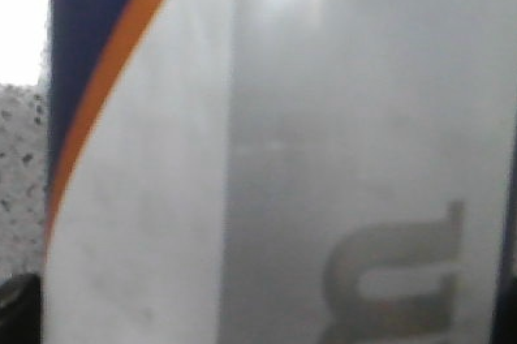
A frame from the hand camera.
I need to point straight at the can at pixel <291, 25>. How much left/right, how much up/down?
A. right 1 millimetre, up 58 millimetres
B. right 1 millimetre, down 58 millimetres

A

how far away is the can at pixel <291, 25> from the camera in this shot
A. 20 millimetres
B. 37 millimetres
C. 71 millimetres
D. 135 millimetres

C

